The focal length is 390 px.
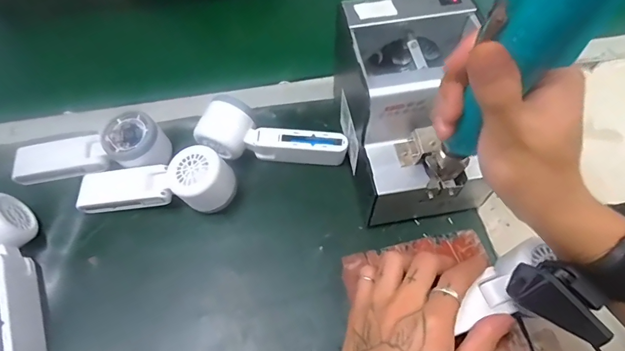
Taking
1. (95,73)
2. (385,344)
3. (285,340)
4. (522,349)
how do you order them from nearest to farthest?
(385,344) < (522,349) < (285,340) < (95,73)

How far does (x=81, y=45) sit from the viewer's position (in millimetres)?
550

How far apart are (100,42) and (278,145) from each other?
34.4 centimetres

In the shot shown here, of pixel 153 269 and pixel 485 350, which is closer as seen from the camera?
pixel 485 350

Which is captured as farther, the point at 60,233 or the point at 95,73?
the point at 95,73

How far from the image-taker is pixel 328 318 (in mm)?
373

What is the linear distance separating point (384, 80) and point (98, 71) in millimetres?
442

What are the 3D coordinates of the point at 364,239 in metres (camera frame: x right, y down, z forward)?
(0.054, 0.067, 0.405)

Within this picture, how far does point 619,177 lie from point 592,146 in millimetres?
44

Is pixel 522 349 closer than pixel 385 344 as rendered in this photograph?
No

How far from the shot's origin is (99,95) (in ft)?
1.820

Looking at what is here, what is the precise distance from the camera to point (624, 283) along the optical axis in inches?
9.90

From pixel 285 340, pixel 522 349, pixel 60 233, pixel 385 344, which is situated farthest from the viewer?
pixel 60 233

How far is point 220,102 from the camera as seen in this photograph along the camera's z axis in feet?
1.386

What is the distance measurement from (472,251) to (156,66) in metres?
0.527

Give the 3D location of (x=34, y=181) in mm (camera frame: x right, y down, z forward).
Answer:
(-301, 6, 421)

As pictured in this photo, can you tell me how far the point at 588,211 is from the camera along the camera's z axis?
246 mm

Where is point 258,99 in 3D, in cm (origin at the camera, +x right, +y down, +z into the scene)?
(-6.8, -9.5, 48.9)

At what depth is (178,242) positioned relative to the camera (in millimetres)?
406

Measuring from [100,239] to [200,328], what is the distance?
0.147 m

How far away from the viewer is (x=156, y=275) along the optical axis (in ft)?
1.284

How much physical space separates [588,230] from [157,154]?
39.0cm

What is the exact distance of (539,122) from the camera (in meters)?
0.230
